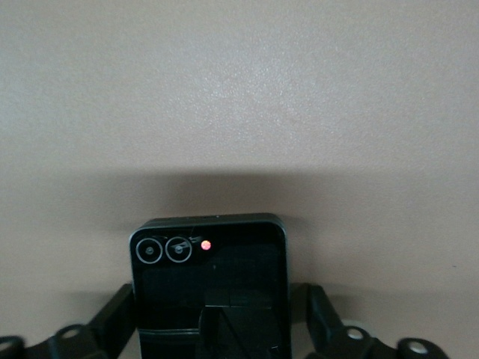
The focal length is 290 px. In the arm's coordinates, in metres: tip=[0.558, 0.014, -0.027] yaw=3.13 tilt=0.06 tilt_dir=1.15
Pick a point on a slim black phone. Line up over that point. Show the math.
Slim black phone: pixel (212, 291)
Spot straight below the gripper: (223, 292)
Offset right in the image ~ -0.001 m
Offset up in the image ~ 0.020 m
Image right, in the arm's axes = (cos(yaw), sin(yaw)) = (cos(3.13), sin(3.13)) = (-1.000, 0.012)
Image up, in the arm's axes = (-sin(yaw), cos(yaw)) = (-0.012, -1.000)
Move = offset right * image right + offset up * image up = -0.001 * (-1.000, 0.012) + 0.020 * (-0.012, -1.000) = (0.001, -0.020) m
Target = tip + move = (0.558, 0.014) + (0.001, -0.020) = (0.559, -0.006) m
Length of the move = sqrt(0.001**2 + (-0.020)**2) = 0.02002 m
Lined up before moving (within 0.02 m)? 0.02002 >= 0.02, so no
